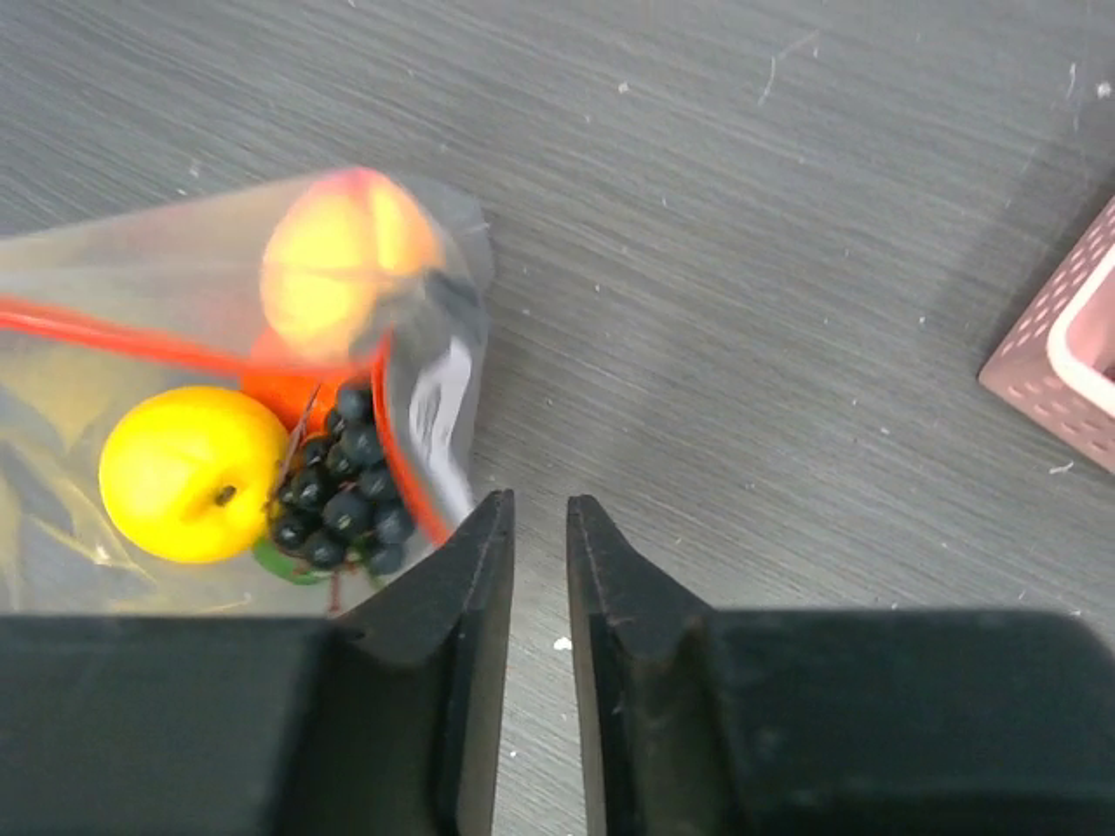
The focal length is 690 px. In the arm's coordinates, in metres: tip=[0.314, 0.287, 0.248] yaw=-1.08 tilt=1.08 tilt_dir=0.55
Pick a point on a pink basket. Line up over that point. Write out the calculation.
Pink basket: at (1051, 370)
Going straight down, the gripper lands at: (594, 543)
Error right in the picture ≈ 0.200 m
Error up in the picture ≈ 0.067 m
Picture right, in the arm's axes = (cos(yaw), sin(yaw)) = (cos(-1.08), sin(-1.08)) = (0.471, -0.882)
Picture up, in the arm's axes = (-sin(yaw), cos(yaw)) = (0.882, 0.471)
Move = error right × picture right + error up × picture up = 0.200 × (0.471, -0.882) + 0.067 × (0.882, 0.471) = (0.153, -0.145) m
Target = tip + move = (0.314, 0.287) + (0.153, -0.145) = (0.467, 0.142) m
Length of the move = √(0.153² + (-0.145)²) = 0.211 m
Lined up before moving (within 0.02 m)? 0.211 ≥ 0.02, so no
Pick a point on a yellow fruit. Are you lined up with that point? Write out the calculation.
Yellow fruit: at (192, 460)
Going straight down, the gripper lands at: (594, 543)
Error right in the picture ≈ -0.163 m
Error up in the picture ≈ 0.032 m
Picture right, in the arm's axes = (cos(yaw), sin(yaw)) = (cos(-1.08), sin(-1.08)) = (0.471, -0.882)
Picture up, in the arm's axes = (-sin(yaw), cos(yaw)) = (0.882, 0.471)
Move = error right × picture right + error up × picture up = -0.163 × (0.471, -0.882) + 0.032 × (0.882, 0.471) = (-0.049, 0.159) m
Target = tip + move = (0.314, 0.287) + (-0.049, 0.159) = (0.265, 0.446) m
Length of the move = √((-0.049)² + 0.159²) = 0.166 m
Lined up (within 0.02 m)? 0.166 ≥ 0.02, so no
